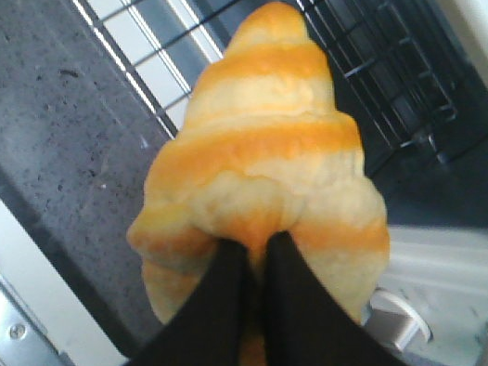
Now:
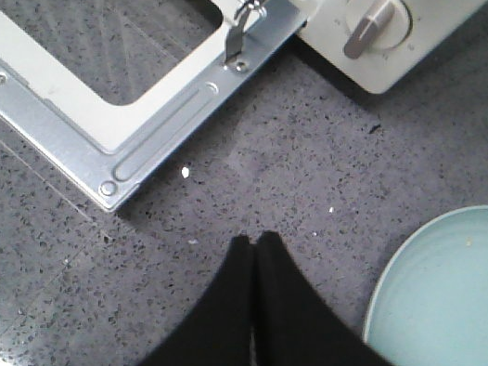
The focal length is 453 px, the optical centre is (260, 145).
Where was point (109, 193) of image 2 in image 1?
out of view
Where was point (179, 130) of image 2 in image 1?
out of view
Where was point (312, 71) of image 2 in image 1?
hidden
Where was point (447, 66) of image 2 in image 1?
hidden
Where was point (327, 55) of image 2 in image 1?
hidden
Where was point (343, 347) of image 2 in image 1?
on the gripper
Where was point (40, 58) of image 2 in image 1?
[61, 301]
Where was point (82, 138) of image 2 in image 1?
out of view
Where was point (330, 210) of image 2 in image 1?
out of view
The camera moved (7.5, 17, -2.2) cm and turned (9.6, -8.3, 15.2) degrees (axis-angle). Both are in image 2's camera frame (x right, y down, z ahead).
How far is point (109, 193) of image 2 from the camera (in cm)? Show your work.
In image 1: out of view, so can't triangulate
Estimated depth ≈ 21.2 cm
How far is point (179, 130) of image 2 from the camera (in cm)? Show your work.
In image 1: out of view, so can't triangulate
Estimated depth ≈ 23.4 cm
